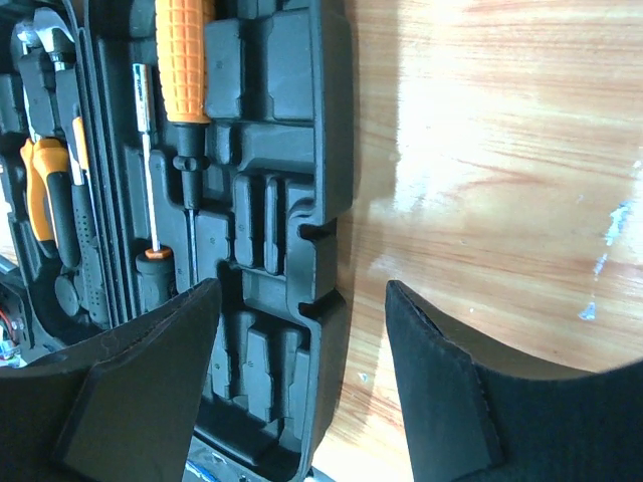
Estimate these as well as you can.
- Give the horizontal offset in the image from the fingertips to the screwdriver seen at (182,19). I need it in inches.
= 2 to the left
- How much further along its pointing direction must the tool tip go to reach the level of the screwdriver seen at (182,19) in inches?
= 3
